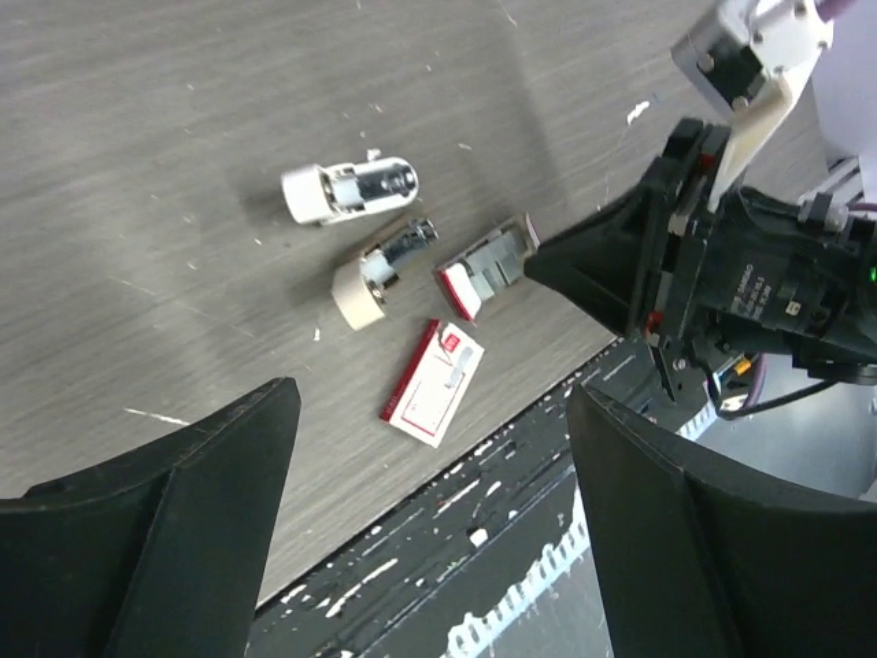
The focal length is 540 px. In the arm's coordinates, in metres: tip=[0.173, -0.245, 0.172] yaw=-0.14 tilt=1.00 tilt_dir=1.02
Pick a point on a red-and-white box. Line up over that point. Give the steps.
Red-and-white box: pixel (425, 400)
Spot straight below the gripper: (276, 361)
Error right in the picture ≈ 0.083 m
Error up in the picture ≈ -0.024 m
Picture right, in the arm's axes = (cos(yaw), sin(yaw)) = (cos(-0.14), sin(-0.14)) = (0.990, -0.140)
Picture up, in the arm's axes = (-sin(yaw), cos(yaw)) = (0.140, 0.990)
Move = error right · picture right + error up · picture up = 0.083 · (0.990, -0.140) + (-0.024) · (0.140, 0.990) = (0.079, -0.035) m
Goal = tip + move = (0.173, -0.245) + (0.079, -0.035) = (0.252, -0.280) m
Distance to move = √(0.079² + (-0.035)²) = 0.086 m
Lined up to begin with (within 0.02 m)? 0.086 ≥ 0.02, so no
